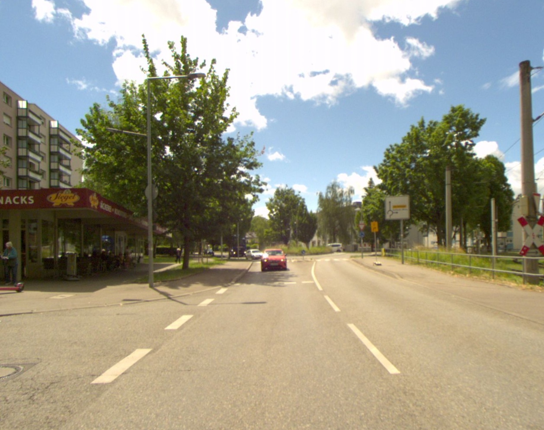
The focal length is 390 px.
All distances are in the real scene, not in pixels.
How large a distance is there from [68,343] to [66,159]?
72674 millimetres

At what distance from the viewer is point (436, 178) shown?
42187mm

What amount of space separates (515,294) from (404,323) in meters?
5.62

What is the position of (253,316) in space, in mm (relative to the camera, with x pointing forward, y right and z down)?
(9174, -432, 2432)

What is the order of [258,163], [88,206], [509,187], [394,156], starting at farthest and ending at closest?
[509,187], [394,156], [258,163], [88,206]

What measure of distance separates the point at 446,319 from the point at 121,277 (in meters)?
17.3

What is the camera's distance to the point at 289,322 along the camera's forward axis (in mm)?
8385

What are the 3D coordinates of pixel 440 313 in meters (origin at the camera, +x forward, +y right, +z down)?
(8.81, 3.87, 2.28)

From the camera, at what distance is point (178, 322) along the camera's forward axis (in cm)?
879

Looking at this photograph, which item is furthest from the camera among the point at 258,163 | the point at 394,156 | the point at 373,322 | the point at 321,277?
the point at 394,156

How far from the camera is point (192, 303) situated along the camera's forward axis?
11771 mm

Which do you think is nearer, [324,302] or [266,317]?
[266,317]

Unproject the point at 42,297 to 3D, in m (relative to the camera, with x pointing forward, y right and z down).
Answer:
(12.61, -7.39, 2.68)

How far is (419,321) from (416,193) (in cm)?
3155

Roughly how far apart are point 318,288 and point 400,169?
25234 millimetres

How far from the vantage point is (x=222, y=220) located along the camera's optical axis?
25.9 m

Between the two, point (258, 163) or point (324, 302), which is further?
point (258, 163)

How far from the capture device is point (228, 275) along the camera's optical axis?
20.9 metres

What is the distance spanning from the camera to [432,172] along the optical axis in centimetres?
3577

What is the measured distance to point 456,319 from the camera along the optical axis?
8.27m

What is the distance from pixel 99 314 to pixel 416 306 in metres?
8.25

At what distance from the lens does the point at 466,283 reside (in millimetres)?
14578

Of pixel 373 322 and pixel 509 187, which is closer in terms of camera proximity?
pixel 373 322
